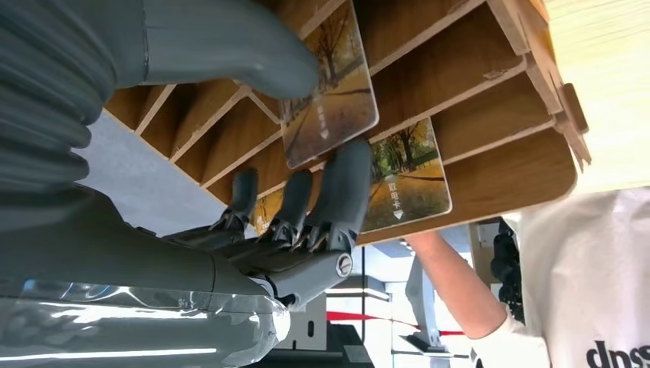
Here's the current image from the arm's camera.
Find the depth of the spot at pixel (444, 201).
[A] 12.8 cm
[B] 24.1 cm
[A] 12.8 cm
